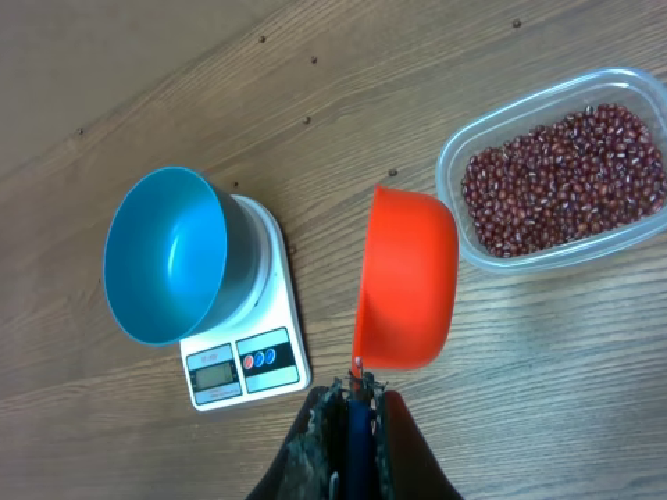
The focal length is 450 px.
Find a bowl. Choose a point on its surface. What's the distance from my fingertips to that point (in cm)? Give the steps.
Where the fingertips would meet: at (369, 413), depth ~ 9.5 cm
Bowl: at (626, 85), depth ~ 29.6 cm
Forward = object depth - fingertip depth = 29.6 - 9.5 = 20.1 cm
Right of the fingertips ~ 16.9 cm
Down from the fingertips ~ -14.2 cm
Distance = sqrt(forward**2 + right**2 + down**2) = sqrt(20.1**2 + 16.9**2 + (-14.2)**2) = 29.9 cm
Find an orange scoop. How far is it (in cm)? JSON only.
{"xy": [424, 310], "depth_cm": 10.9}
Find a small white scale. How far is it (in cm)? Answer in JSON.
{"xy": [245, 363], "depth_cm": 46.0}
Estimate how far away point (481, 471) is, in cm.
36.2
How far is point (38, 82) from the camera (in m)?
0.581
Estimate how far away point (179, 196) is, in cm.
46.4
